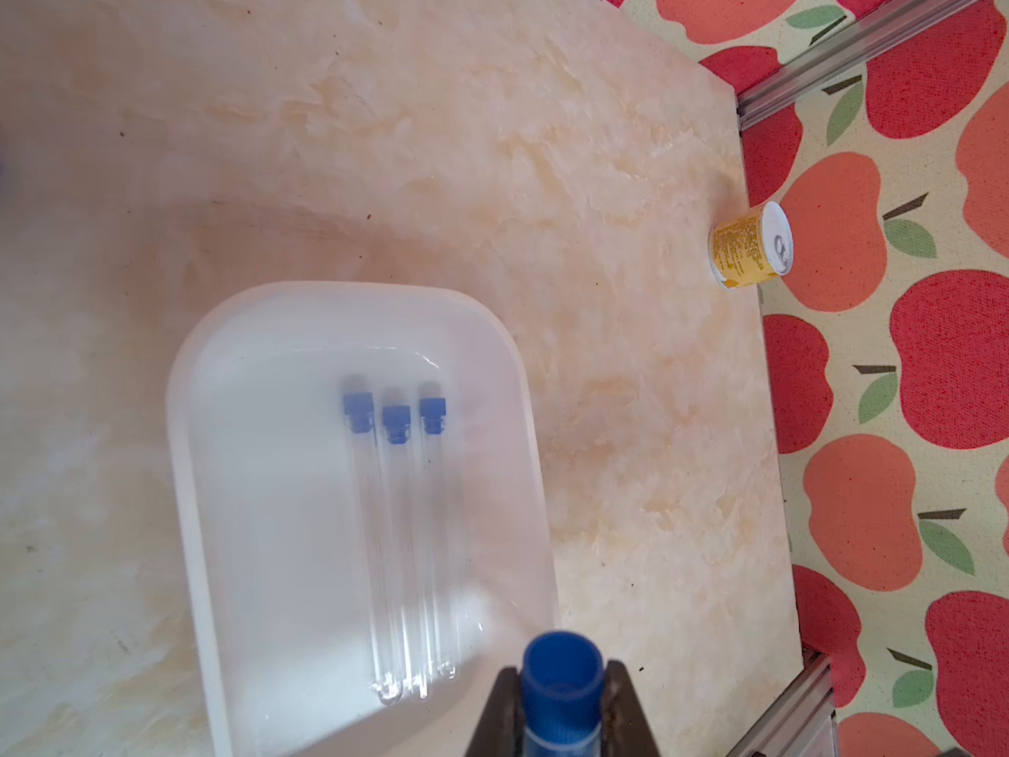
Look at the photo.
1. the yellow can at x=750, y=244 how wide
9.2 cm.
